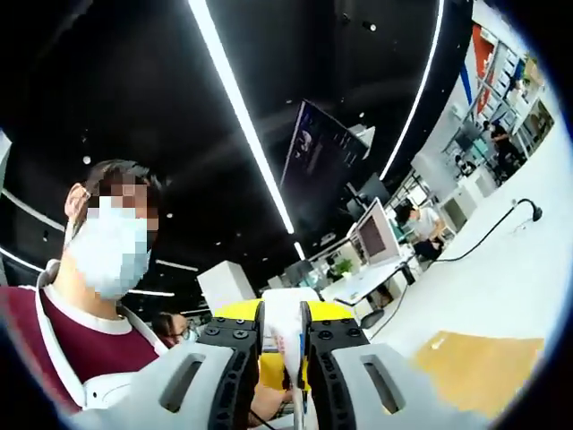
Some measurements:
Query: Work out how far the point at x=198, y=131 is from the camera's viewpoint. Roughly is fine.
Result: 216 cm
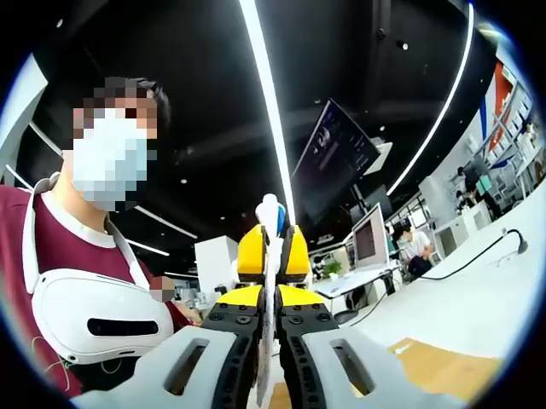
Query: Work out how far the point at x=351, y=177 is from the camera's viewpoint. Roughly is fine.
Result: 71 cm
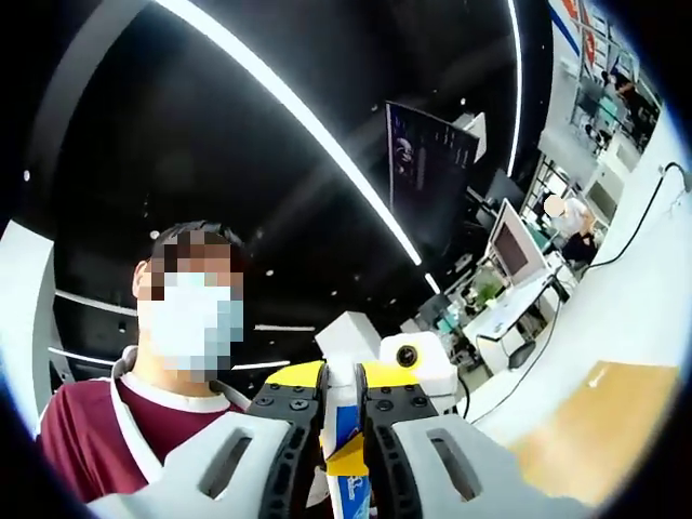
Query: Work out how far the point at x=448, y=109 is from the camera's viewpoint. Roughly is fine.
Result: 258 cm
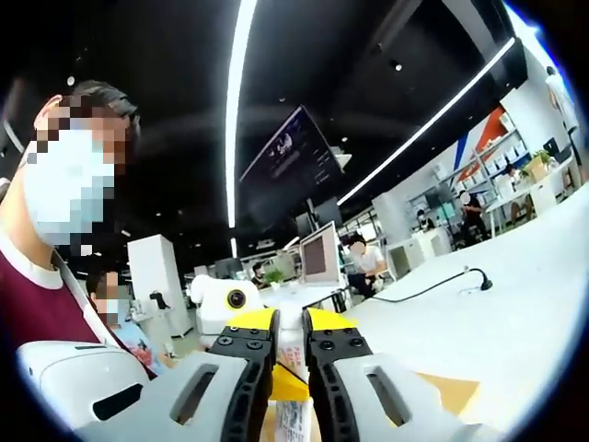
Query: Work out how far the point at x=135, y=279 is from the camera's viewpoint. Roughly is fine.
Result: 322 cm
